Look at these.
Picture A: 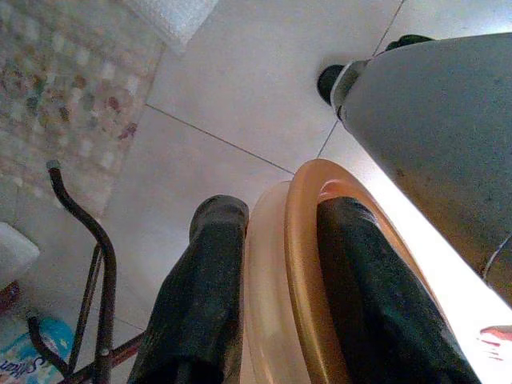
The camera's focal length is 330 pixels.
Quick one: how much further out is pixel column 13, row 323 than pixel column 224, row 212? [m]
That's about 0.776 m.

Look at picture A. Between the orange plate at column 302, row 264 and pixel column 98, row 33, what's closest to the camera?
The orange plate at column 302, row 264 is nearer.

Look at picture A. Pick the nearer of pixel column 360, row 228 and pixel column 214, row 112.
Should be pixel column 360, row 228.

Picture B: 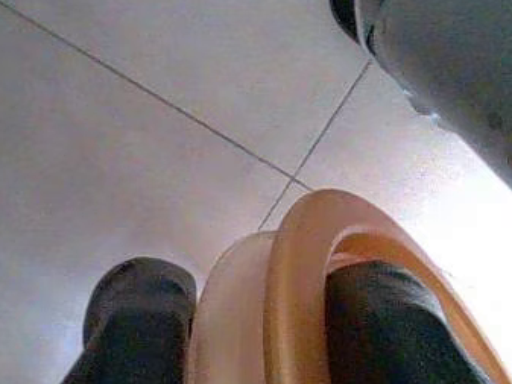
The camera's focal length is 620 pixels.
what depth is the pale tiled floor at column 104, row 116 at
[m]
0.610 m, roughly.

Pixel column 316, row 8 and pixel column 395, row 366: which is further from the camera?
Pixel column 316, row 8, I'd say.

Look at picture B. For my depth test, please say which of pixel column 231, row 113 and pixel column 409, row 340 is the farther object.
Pixel column 231, row 113 is further away.

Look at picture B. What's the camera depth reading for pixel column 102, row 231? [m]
0.643 m, roughly.

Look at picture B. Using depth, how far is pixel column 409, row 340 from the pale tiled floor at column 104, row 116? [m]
Roughly 0.573 m.

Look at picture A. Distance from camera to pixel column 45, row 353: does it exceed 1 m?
no

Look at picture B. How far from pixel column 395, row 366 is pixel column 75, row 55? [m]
Close to 0.582 m.

